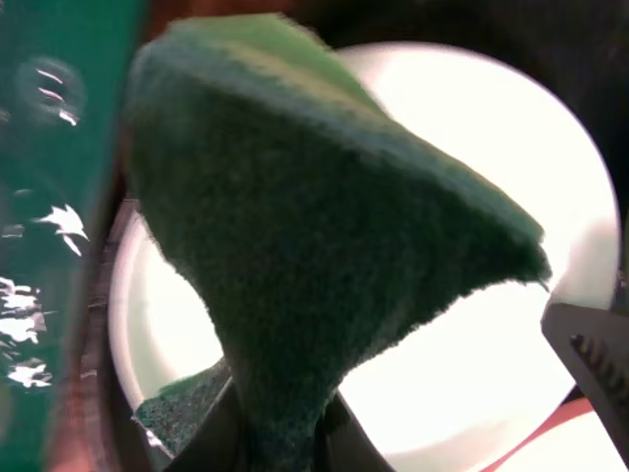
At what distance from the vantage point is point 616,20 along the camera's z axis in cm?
15.7

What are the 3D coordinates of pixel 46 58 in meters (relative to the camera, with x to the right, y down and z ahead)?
(-0.085, -0.057, 0.128)

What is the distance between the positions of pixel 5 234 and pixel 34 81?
0.05 metres

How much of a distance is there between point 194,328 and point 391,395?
0.315 ft

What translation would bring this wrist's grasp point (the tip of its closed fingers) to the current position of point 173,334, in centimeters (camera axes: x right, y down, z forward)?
(-4.6, 0.5, 6.7)

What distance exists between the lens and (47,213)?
5.61 inches

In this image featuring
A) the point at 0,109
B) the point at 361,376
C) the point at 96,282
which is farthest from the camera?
the point at 361,376

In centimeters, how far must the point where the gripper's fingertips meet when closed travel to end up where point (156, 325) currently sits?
8.2

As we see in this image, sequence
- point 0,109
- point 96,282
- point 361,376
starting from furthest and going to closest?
point 361,376, point 96,282, point 0,109

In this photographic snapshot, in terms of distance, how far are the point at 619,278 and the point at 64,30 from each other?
22.6 cm

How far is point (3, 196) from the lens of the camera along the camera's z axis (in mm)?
138

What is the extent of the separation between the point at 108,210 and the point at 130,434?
10.1 centimetres

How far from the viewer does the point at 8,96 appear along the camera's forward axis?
0.13 m

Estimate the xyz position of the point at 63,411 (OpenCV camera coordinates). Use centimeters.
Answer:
(-10.5, 7.3, 16.9)

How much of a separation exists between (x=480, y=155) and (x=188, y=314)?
0.410ft

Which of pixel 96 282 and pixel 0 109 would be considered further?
pixel 96 282

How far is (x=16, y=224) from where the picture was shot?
0.466 feet

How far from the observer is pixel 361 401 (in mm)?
196

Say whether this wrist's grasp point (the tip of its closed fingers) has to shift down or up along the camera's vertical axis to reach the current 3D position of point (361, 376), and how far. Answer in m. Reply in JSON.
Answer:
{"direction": "down", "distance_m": 0.029}

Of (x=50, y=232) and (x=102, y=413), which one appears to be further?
(x=102, y=413)

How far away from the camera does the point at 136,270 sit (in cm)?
14.7

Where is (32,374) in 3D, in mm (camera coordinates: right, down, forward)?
(-114, 56, 161)

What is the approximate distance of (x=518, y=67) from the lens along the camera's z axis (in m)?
0.16

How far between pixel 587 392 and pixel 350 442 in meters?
0.15

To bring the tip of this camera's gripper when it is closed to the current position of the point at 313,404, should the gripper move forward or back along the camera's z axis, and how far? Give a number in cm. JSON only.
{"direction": "back", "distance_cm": 2.5}

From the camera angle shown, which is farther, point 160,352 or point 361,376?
point 361,376

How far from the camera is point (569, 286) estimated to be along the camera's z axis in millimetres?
185
